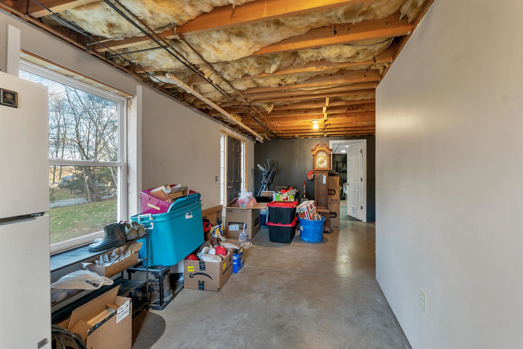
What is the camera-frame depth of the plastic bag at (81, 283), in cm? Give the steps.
Edges: (50, 299), (112, 280)
Actual span across the view ≈ 44.1 cm
Apparent span = √((112 − 50)² + (299 − 280)²) = 65 px
Focal length ≈ 200 px
Depth = focal length × actual span / apparent span = 200 × 44.1 / 65 = 135.7 cm
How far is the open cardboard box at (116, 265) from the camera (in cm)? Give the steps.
Edges: (82, 269), (138, 257)
Actual span across the view ≈ 50.2 cm
Apparent span = √((138 − 82)² + (269 − 257)²) = 57 px
Depth = focal length × actual span / apparent span = 200 × 50.2 / 57 = 176.1 cm
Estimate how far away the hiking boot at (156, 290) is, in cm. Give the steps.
Edges: (164, 274), (164, 302)
Actual span across the view ≈ 26.7 cm
Apparent span = 302 − 274 = 28 px
Depth = focal length × actual span / apparent span = 200 × 26.7 / 28 = 190.7 cm
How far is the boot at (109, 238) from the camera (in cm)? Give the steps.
Edges: (88, 248), (127, 238)
Actual span across the view ≈ 32.8 cm
Apparent span = √((127 − 88)² + (248 − 238)²) = 40 px
Depth = focal length × actual span / apparent span = 200 × 32.8 / 40 = 164.0 cm
